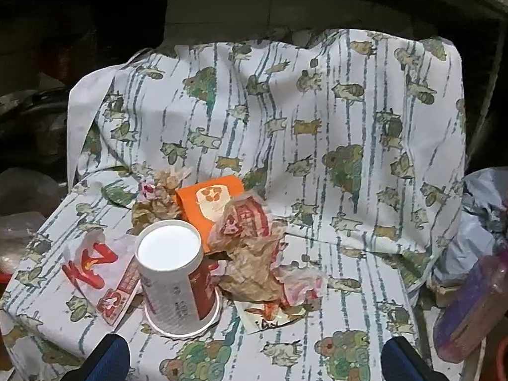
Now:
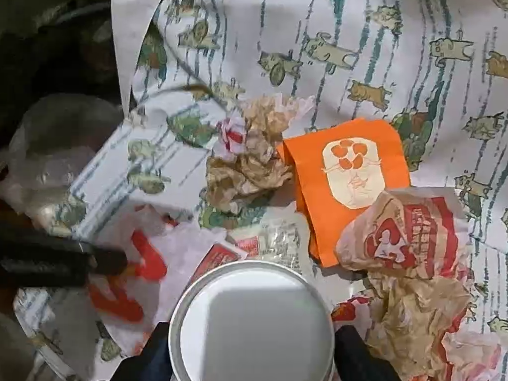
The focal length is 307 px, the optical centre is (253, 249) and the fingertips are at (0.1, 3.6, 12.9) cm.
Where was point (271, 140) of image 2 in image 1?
[169, 193]
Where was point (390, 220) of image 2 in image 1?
[230, 215]
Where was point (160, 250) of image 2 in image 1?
[112, 248]
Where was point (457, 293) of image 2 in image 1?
[273, 243]
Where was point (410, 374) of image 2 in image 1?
[260, 296]
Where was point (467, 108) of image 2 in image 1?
[285, 158]
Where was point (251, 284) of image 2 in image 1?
[164, 231]
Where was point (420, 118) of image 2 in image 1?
[260, 172]
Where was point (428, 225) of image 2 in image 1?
[248, 212]
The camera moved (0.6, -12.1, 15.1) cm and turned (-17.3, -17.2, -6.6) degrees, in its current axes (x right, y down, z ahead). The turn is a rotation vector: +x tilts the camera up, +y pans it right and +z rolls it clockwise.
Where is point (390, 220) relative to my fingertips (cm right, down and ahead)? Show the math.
Match in image 1: (230, 215)
Lens distortion: large, but it has little effect on this depth
With the camera's turn undone = (230, 215) rotated by (17.3, 17.2, 6.6) degrees = (336, 115)
Parallax in y = 115 - 220 = -105 px
Pixels from centre = 115 - 249 = -134 px
Depth = (focal length * move down - pixels from centre * move ahead) / parallax = (307 * (-12.1) - (-134) * 15.1) / (-105) = (-3714.7 - (-2023.4)) / (-105) = -1691.3 / (-105) = 16.1 cm
Right of the camera ≈ 7.8 cm
Down from the camera ≈ -1.7 cm
From the fingertips = (right, down, depth) - fingertips = (7.8, -1.7, 16.1) - (0.1, 3.6, 12.9) = (7.7, -5.3, 3.2) cm
If I closed now, would that point be between the fingertips? no
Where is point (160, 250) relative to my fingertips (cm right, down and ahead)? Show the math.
Match in image 1: (112, 248)
Lens distortion: large, but it has little effect on this depth
With the camera's turn undone = (112, 248) rotated by (17.3, 17.2, 6.6) degrees = (215, 145)
Parallax in y = 145 - 250 = -105 px
Pixels from centre = 145 - 249 = -104 px
Depth = (focal length * move down - pixels from centre * move ahead) / parallax = (307 * (-12.1) - (-104) * 15.1) / (-105) = (-3714.7 - (-1570.4)) / (-105) = -2144.3 / (-105) = 20.4 cm
Right of the camera ≈ -6.4 cm
Down from the camera ≈ 0.1 cm
From the fingertips = (right, down, depth) - fingertips = (-6.4, 0.1, 20.4) - (0.1, 3.6, 12.9) = (-6.5, -3.5, 7.5) cm
If I closed now, would that point be between the fingertips? no
